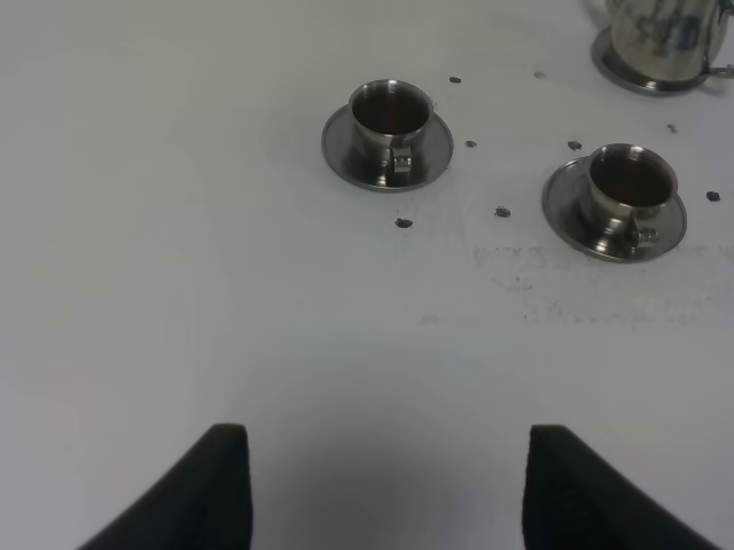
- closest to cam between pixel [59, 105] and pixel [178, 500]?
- Pixel [178, 500] is closer.
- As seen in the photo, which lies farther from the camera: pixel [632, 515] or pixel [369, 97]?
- The more distant is pixel [369, 97].
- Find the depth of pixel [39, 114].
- Looks like 0.531 metres.
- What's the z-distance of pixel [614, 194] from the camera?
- It's 0.468 metres away.
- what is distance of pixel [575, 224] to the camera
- Roughly 0.484 metres from the viewpoint.
